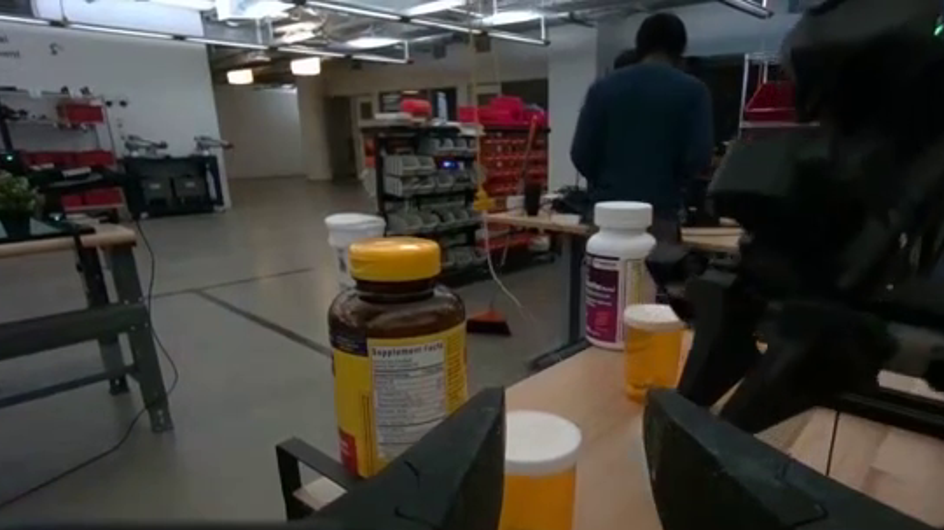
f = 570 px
Query: Checking alignment with the big yellow bottle at column 399, row 350: does the arm go left or right? Use a full sentence.
Result: The lateral correction needed for the big yellow bottle at column 399, row 350 is to the left.
Query: From the tips of the fingers, how far forward along the approach axis is the big yellow bottle at column 399, row 350? Use a full sentence.
Result: Only counting the approach direction, the big yellow bottle at column 399, row 350 is forward of the fingertip plane by 15.7 cm.
